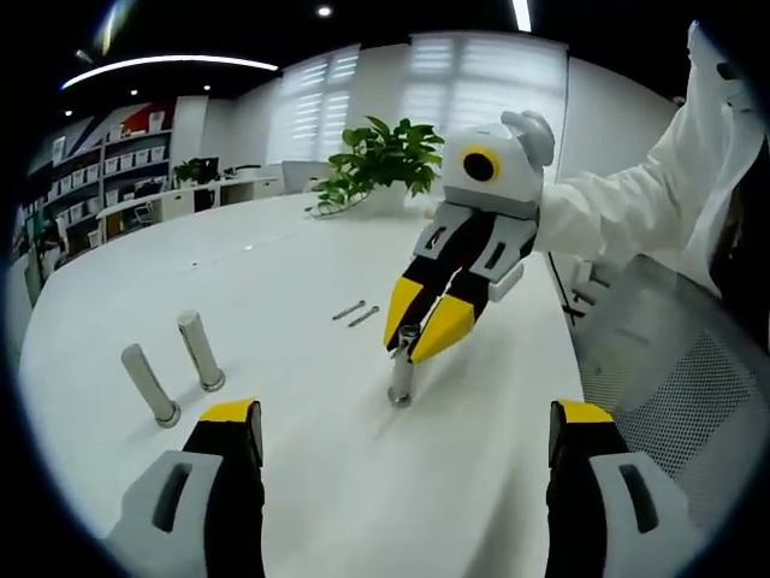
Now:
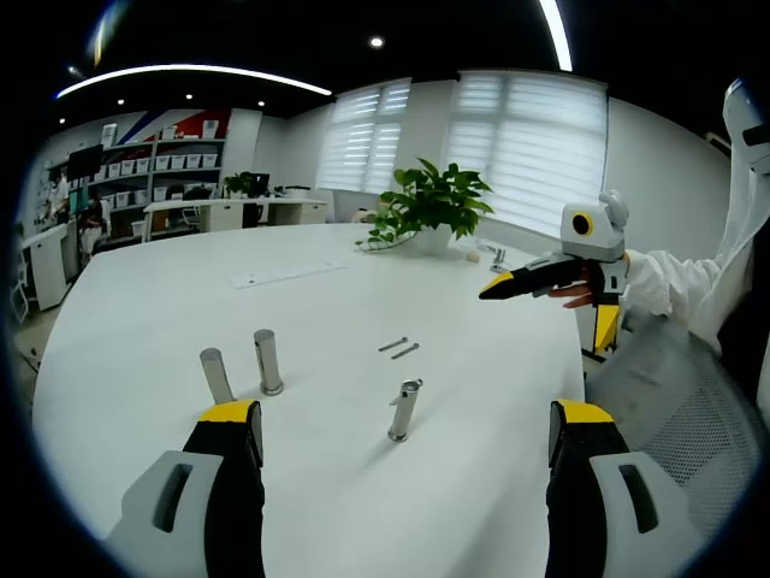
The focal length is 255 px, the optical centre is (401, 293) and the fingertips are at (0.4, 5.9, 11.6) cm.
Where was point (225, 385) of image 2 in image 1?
[155, 386]
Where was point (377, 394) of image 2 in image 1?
[337, 368]
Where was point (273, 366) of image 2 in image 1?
[207, 356]
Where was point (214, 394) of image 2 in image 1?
[147, 398]
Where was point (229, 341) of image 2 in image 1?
[168, 334]
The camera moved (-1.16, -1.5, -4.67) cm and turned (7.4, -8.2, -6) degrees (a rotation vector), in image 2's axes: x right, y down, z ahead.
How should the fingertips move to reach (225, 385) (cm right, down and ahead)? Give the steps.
Same point in image 1: (155, 386)
Lens distortion: too large to triangulate
Estimated depth ≈ 16.7 cm
Right of the camera ≈ -14.8 cm
Down from the camera ≈ 7.7 cm
Offset = (right, down, depth) - fingertips = (-14.8, 7.7, 16.7) - (0.4, 5.9, 11.6) = (-15.2, 1.8, 5.1) cm
Between the fingers? no
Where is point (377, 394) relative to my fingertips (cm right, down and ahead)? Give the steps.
Same point in image 1: (337, 368)
Lens distortion: too large to triangulate
Estimated depth ≈ 24.9 cm
Right of the camera ≈ -2.5 cm
Down from the camera ≈ 10.4 cm
Offset = (right, down, depth) - fingertips = (-2.5, 10.4, 24.9) - (0.4, 5.9, 11.6) = (-2.9, 4.5, 13.3) cm
Between the fingers? no
